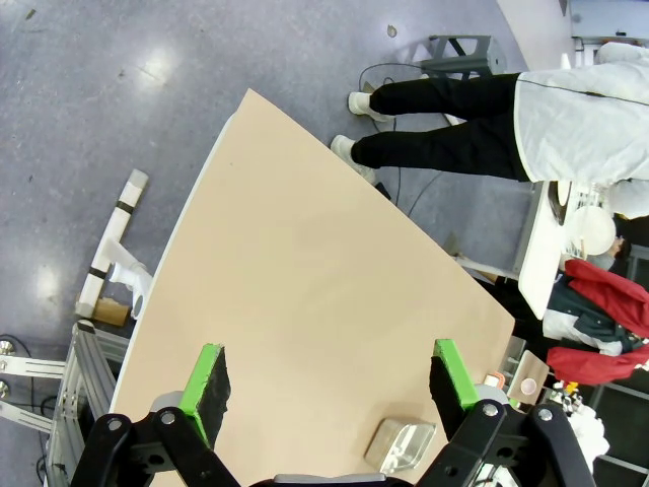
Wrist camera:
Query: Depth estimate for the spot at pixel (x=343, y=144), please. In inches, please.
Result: 60.9
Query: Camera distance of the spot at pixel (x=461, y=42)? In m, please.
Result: 2.003
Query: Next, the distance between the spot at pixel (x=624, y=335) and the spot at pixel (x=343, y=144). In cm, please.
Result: 174.5
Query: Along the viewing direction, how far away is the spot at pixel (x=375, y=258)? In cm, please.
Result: 58.1
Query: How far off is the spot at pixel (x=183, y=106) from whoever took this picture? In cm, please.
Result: 111.2
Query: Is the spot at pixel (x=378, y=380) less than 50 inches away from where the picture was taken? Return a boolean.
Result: True
